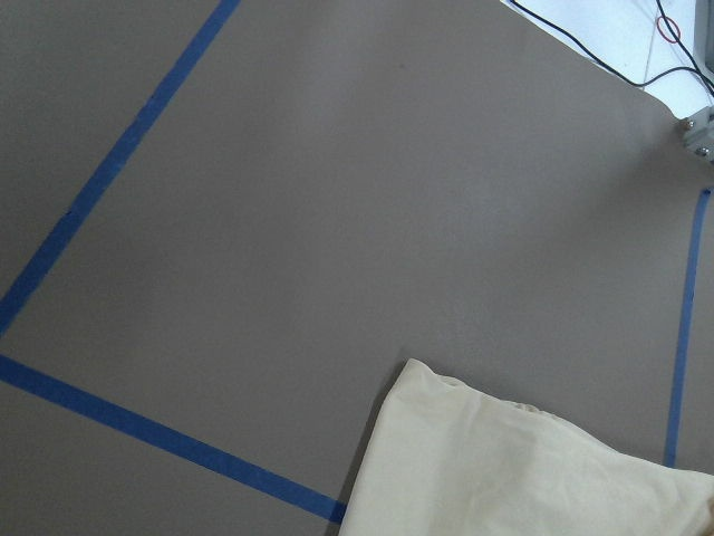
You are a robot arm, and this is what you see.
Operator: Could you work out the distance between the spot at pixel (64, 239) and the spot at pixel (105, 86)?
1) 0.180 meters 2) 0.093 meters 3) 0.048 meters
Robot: 2
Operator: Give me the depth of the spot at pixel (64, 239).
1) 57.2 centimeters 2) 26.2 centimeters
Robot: 2
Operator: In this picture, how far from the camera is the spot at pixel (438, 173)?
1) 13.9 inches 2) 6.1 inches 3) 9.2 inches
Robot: 1
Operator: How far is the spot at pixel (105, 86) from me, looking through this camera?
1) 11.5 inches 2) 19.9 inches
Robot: 1
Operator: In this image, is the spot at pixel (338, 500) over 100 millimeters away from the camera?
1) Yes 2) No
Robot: 1
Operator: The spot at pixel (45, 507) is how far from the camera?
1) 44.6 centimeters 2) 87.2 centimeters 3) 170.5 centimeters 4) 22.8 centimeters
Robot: 4
